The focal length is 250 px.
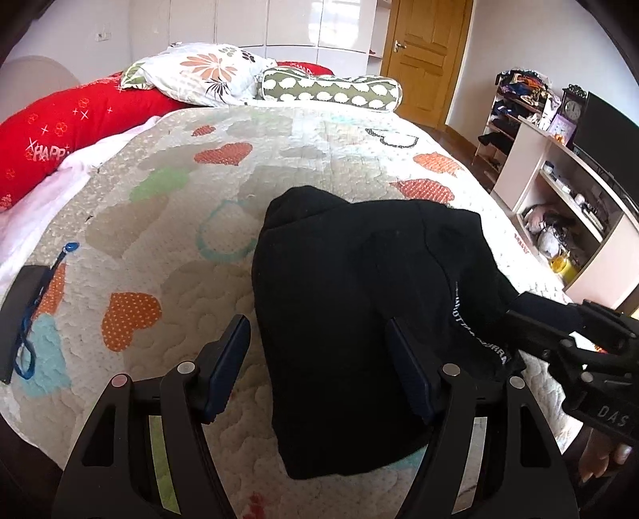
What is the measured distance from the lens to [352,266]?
0.467ft

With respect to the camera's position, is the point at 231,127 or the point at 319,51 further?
the point at 319,51

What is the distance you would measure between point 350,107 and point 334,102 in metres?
0.055

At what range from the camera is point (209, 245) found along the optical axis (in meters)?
0.205

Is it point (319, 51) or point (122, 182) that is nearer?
point (122, 182)

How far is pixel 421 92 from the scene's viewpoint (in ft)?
7.194

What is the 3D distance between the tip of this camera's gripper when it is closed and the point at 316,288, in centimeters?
2.0

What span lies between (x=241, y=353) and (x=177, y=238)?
6.22 inches

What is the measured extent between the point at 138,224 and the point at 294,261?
0.657 ft

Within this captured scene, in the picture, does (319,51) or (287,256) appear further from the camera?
(319,51)

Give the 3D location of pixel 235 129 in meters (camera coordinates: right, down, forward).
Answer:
(-0.152, -0.248, 0.399)

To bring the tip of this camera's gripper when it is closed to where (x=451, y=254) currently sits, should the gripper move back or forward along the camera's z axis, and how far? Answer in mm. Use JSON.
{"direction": "forward", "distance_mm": 27}

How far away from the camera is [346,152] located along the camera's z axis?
357 mm

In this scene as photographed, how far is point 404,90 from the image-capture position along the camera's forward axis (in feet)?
7.180

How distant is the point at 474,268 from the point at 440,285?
4.0cm

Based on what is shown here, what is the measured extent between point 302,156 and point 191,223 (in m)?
0.194

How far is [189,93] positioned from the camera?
0.486 m

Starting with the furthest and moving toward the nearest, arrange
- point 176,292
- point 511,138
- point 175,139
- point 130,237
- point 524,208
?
1. point 511,138
2. point 524,208
3. point 175,139
4. point 130,237
5. point 176,292

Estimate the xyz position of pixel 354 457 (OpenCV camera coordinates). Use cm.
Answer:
(1.7, 8.6, 8.2)

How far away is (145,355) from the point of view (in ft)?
0.430

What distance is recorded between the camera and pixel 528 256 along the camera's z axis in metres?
0.246

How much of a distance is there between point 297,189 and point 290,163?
16.1 cm

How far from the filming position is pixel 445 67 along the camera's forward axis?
1909mm

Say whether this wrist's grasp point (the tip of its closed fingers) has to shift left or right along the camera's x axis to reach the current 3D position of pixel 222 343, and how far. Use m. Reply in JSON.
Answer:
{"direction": "left", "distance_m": 0.036}

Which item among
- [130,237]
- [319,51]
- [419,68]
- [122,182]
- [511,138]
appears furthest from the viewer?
[419,68]

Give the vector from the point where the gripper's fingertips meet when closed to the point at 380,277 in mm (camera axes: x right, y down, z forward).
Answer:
(37, -25, 8)

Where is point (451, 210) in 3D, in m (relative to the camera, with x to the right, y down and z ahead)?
(0.112, -0.042, 0.181)
